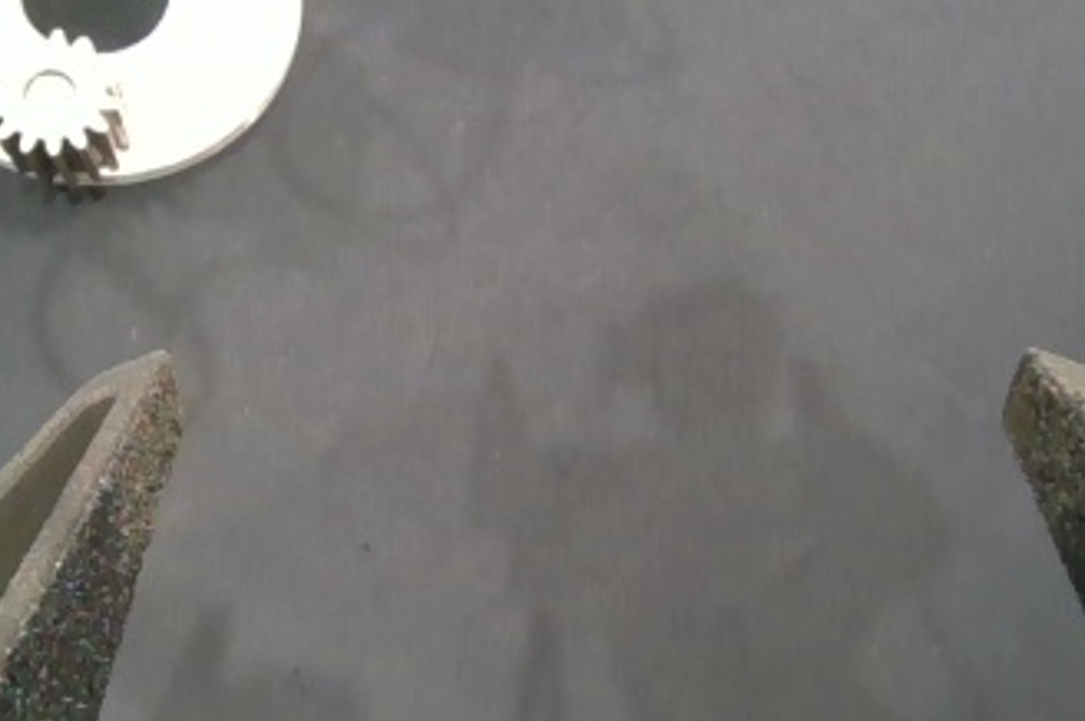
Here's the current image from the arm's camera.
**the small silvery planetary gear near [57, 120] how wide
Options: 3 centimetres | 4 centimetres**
4 centimetres

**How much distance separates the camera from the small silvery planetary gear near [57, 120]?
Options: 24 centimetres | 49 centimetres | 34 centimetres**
34 centimetres

